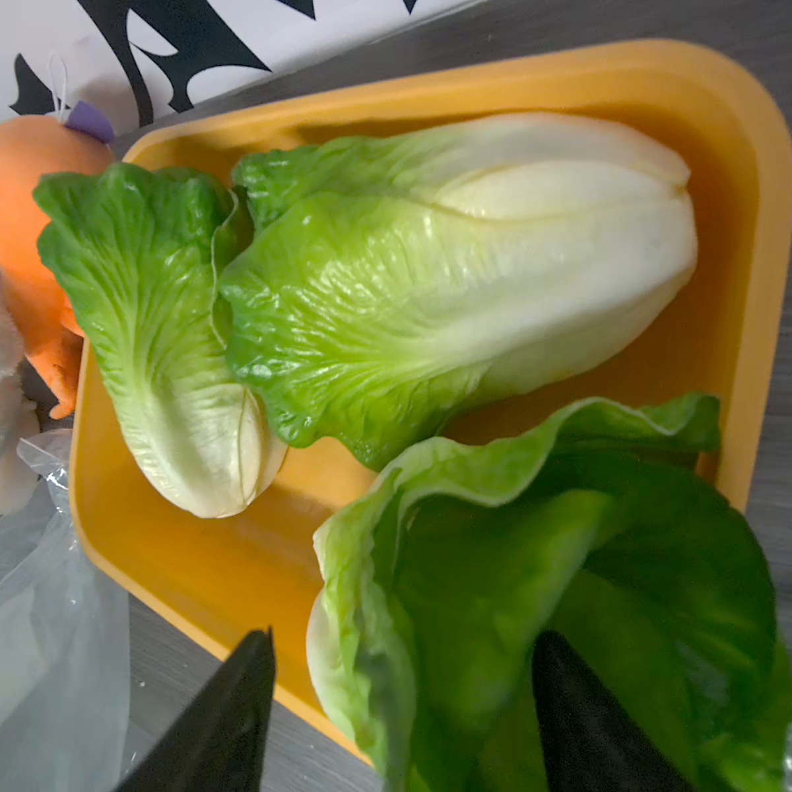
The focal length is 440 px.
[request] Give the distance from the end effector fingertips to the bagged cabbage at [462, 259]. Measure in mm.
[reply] 102 mm
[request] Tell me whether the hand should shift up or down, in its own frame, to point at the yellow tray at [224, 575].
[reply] down
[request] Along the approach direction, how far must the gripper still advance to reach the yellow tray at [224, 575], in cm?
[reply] 12.9 cm
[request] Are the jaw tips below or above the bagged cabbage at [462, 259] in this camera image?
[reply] below
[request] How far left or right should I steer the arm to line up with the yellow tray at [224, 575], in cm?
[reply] 11.4 cm left
